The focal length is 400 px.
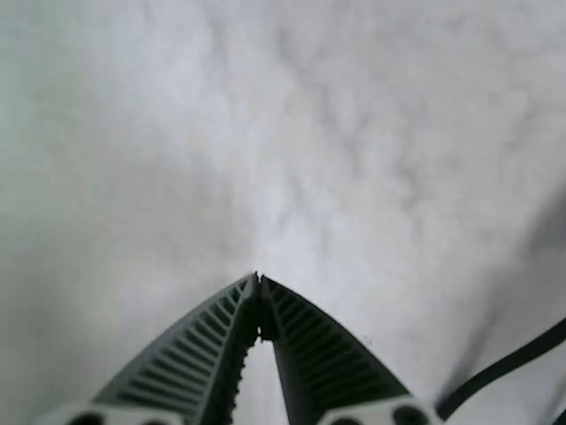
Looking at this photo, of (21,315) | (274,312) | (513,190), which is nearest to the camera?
(274,312)

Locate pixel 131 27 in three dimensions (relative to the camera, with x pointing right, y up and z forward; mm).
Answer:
(-50, 60, 130)

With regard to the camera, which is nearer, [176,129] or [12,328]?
[176,129]

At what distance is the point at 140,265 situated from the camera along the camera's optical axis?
0.479 ft

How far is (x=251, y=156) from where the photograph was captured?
13.4cm

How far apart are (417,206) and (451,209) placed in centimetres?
1.1

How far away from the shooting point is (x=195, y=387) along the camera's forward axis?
8.4cm

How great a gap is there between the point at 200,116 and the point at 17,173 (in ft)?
0.233

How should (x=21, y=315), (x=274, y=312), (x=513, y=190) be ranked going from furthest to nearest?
(x=21, y=315), (x=513, y=190), (x=274, y=312)

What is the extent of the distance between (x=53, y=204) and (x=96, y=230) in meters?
0.018

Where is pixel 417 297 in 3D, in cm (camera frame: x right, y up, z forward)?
(4.6, -2.9, 13.8)

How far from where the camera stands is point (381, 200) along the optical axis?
13.3 cm

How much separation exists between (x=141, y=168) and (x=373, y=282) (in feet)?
0.294

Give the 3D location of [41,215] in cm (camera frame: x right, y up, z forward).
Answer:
(-8.9, -0.1, 14.6)

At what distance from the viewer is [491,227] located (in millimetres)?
131

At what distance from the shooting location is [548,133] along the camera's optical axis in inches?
4.85

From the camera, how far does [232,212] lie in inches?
5.45

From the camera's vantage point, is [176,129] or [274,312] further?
[176,129]

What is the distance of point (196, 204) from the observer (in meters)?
0.139

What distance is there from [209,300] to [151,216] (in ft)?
0.154

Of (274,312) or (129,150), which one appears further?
(129,150)

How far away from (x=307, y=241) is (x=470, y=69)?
0.074 m

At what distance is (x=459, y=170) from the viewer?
12.8 cm
